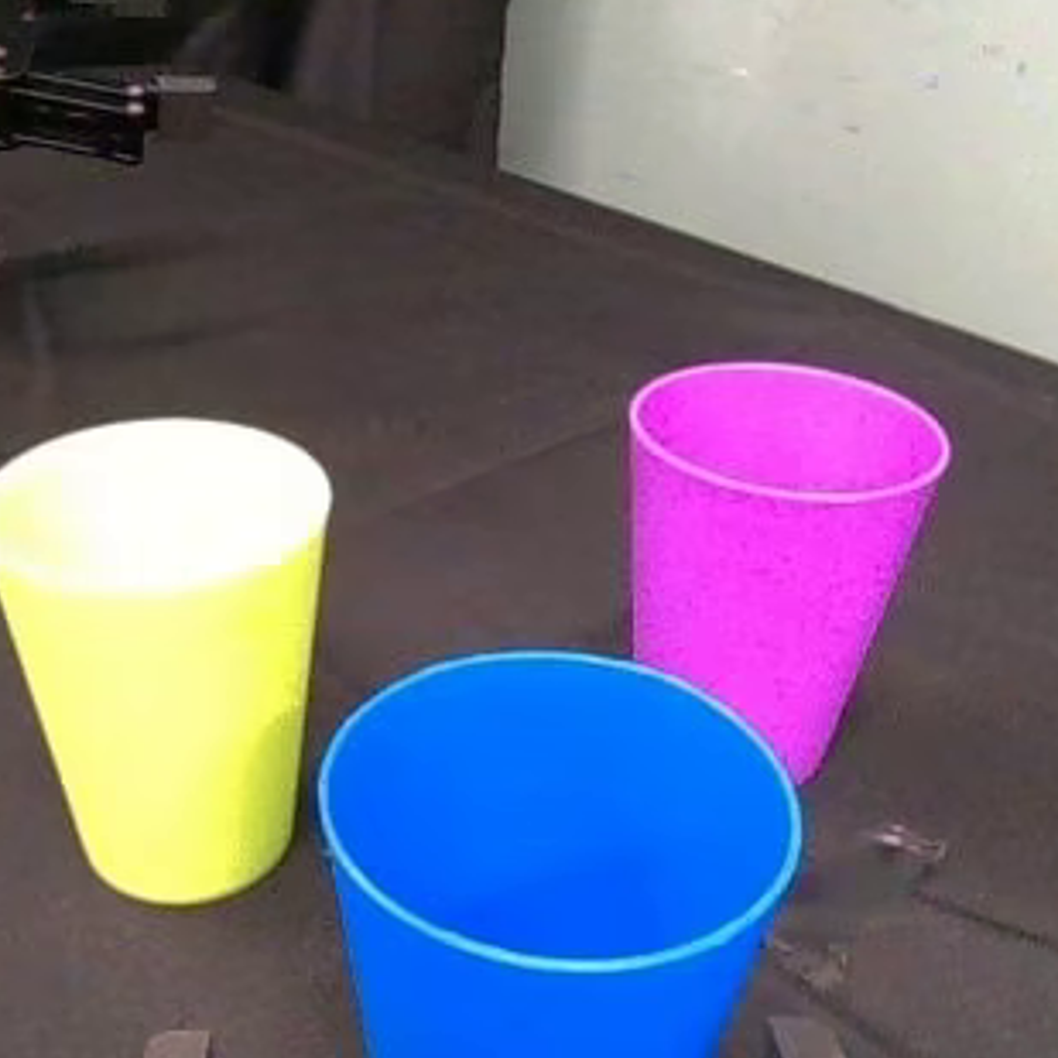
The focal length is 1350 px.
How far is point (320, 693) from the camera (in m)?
0.333
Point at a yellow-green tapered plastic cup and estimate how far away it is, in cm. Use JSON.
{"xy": [152, 549], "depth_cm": 27.5}
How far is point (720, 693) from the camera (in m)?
0.285
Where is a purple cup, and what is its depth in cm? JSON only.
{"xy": [806, 433], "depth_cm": 30.5}
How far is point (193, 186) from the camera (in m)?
0.681
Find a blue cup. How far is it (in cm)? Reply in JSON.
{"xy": [563, 833], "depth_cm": 21.9}
